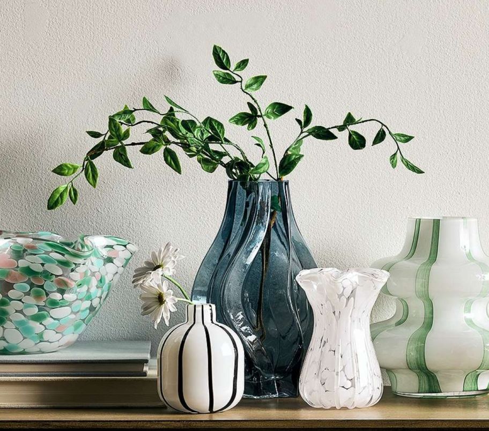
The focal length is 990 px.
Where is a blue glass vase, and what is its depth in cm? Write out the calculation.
Pixel: (261, 284)
Edge pixels: (248, 181), (274, 397)
Span in the image = sqrt((274 - 248)^2 + (397 - 181)^2) = 218 px
Physical span: about 29.2 cm
Depth = focal length * physical span / span in the image = 990 * 29.2 / 218 = 132.6 cm
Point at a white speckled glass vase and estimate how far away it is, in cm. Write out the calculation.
Pixel: (341, 337)
Edge pixels: (339, 407), (342, 271)
Span in the image = sqrt((342 - 339)^2 + (407 - 271)^2) = 136 px
Physical span: about 17.4 cm
Depth = focal length * physical span / span in the image = 990 * 17.4 / 136 = 126.7 cm
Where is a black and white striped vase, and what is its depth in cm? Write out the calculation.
Pixel: (200, 364)
Edge pixels: (200, 304), (201, 412)
Span in the image = sqrt((201 - 200)^2 + (412 - 304)^2) = 108 px
Physical span: about 13.5 cm
Depth = focal length * physical span / span in the image = 990 * 13.5 / 108 = 123.8 cm
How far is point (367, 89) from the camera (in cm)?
148.9
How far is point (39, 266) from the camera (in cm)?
128.2
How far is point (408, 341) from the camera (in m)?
1.335
